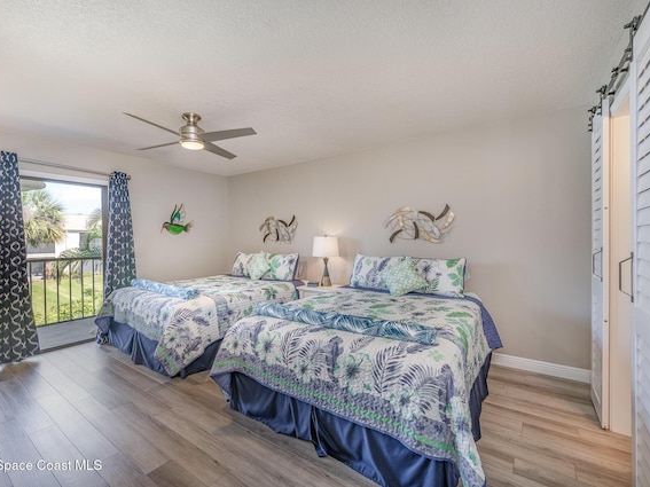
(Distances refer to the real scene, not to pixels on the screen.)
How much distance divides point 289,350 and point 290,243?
2.92m

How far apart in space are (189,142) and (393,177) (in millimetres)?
2331

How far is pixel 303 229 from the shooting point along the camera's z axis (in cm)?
460

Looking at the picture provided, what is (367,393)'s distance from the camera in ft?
5.35

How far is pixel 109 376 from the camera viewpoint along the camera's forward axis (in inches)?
110

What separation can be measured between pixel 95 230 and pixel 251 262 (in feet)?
7.02

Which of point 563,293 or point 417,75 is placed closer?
point 417,75

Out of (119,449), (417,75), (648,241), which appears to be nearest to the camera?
(648,241)

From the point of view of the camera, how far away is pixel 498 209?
3159mm

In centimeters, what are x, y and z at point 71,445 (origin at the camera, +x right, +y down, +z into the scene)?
(-160, 127, 187)

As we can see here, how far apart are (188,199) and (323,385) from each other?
13.4ft

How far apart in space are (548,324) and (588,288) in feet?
1.54

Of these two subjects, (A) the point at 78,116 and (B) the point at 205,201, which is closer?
(A) the point at 78,116

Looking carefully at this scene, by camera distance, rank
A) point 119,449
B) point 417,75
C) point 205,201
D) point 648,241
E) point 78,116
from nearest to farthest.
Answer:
point 648,241
point 119,449
point 417,75
point 78,116
point 205,201

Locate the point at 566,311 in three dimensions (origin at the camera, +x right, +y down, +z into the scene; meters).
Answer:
(2.23, 0.63, 2.88)

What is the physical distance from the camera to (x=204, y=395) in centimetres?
250

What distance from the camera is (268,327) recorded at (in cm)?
211

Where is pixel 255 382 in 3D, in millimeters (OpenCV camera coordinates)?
(-508, 999, 2169)

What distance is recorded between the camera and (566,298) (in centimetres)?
287

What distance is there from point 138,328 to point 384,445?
270 centimetres

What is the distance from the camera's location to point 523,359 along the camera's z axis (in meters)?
3.05

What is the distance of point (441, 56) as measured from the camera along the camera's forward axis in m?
1.97

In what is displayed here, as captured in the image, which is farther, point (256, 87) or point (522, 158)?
point (522, 158)
